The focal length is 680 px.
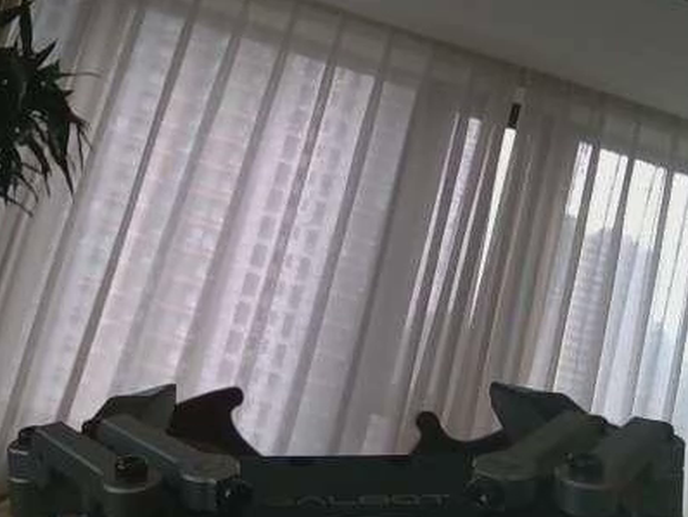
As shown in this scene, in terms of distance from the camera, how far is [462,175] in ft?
8.794

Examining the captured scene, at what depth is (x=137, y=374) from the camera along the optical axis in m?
2.372

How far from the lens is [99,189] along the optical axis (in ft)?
7.977

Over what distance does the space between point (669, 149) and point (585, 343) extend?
0.891 metres

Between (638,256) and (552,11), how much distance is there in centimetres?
114.4

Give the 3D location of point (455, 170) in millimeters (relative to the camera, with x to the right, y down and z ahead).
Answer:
(430, -345, 2677)

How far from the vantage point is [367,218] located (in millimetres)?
2589

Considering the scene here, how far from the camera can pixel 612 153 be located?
2830mm

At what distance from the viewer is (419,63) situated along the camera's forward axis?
2.694 m

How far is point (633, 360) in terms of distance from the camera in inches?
107.69

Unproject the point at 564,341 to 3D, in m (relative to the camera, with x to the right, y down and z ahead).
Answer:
(0.847, 0.319, 2.698)

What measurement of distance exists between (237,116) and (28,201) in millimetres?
823

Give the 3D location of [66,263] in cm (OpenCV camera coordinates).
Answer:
(-99.4, 1.8, 238.1)

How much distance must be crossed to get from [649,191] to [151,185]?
1.980 m

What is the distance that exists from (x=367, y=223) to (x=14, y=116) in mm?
1322

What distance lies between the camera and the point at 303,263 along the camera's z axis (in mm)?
2523

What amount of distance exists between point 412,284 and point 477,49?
0.906 metres

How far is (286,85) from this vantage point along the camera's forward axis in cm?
258.7
